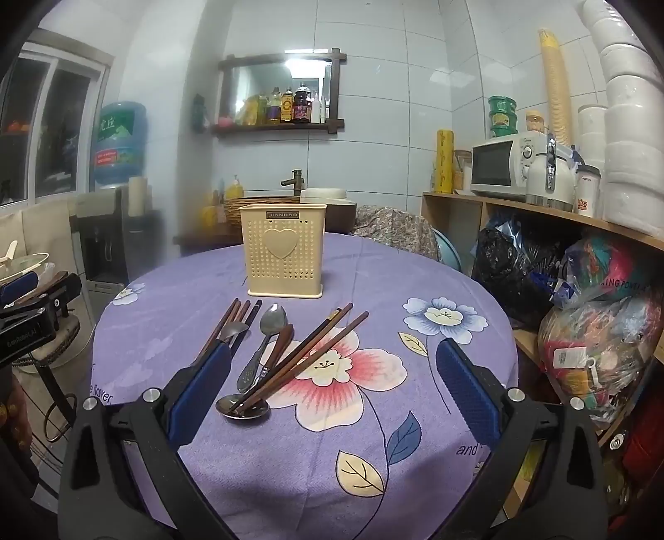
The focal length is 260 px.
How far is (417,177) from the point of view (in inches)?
55.30

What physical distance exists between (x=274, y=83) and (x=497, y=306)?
1.558 meters

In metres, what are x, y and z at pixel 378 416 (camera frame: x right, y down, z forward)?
(0.040, 0.132, 0.198)

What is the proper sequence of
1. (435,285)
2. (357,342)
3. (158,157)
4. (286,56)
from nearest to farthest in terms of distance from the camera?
(357,342)
(435,285)
(158,157)
(286,56)

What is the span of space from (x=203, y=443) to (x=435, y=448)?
188 mm

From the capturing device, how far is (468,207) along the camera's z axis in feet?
4.006

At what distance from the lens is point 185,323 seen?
0.326 metres

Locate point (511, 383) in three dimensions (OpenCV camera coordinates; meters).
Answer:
(0.215, 0.138, 0.228)

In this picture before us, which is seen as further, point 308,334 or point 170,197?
point 170,197

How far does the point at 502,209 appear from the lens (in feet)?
2.564

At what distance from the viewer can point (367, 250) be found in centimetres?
72.6

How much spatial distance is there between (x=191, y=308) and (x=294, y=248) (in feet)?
0.658

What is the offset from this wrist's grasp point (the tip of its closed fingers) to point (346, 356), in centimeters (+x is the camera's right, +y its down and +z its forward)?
(1.5, 6.6, 15.6)

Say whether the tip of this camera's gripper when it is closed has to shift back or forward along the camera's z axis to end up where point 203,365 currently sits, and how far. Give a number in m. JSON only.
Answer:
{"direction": "back", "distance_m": 0.048}

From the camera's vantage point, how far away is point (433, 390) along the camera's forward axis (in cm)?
22.5

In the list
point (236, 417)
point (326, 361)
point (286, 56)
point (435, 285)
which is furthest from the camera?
point (286, 56)

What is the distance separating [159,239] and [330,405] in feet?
4.000

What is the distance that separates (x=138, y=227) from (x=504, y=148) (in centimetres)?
151.2

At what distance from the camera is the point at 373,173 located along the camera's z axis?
139.4cm

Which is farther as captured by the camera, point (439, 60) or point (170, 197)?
point (439, 60)

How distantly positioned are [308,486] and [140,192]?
1.116 metres

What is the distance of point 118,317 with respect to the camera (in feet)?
1.011

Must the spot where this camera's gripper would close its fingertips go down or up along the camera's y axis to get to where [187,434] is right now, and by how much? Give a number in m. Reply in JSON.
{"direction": "down", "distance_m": 0.017}

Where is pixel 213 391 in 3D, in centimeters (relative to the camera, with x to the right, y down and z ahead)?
(-4.7, 4.8, 8.4)

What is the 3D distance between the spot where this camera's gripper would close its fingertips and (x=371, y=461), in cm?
11.5

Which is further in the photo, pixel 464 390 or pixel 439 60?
pixel 439 60

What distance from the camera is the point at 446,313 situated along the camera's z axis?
0.383 metres
